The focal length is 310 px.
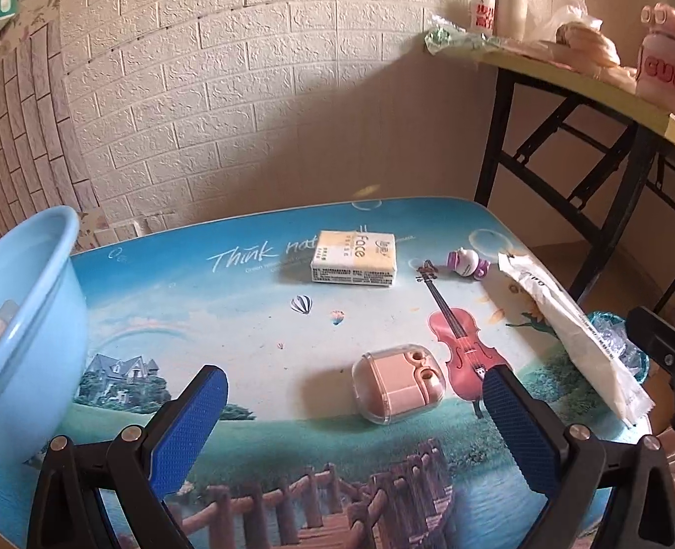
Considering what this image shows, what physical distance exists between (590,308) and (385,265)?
45.98 inches

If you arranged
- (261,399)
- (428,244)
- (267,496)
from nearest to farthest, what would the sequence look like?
(267,496) < (261,399) < (428,244)

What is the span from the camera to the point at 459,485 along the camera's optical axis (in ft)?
0.393

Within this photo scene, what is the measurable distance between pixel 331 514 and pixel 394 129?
75.2cm

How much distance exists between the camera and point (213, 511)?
0.366 feet

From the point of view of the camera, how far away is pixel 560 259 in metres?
1.087

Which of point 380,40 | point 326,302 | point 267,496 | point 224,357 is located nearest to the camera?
point 267,496

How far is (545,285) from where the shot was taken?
0.656ft

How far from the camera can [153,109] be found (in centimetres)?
54.4

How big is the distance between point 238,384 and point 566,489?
0.175 m

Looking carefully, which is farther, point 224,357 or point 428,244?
point 428,244

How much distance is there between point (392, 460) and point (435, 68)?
2.509 ft

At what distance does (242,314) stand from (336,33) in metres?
0.625

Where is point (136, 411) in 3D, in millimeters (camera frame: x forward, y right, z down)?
(153, -133, 88)

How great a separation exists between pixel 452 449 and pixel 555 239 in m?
1.254

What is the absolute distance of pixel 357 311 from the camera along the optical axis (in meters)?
0.216

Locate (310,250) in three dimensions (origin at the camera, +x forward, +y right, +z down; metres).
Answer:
(0.273, -0.024, -0.022)

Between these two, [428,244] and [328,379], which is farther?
[428,244]

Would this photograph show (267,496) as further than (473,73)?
No

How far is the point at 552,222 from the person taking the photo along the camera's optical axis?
0.966 m

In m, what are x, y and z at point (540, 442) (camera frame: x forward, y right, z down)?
(0.059, 0.053, 0.045)

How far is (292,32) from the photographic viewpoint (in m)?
0.494

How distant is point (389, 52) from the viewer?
1.803 feet
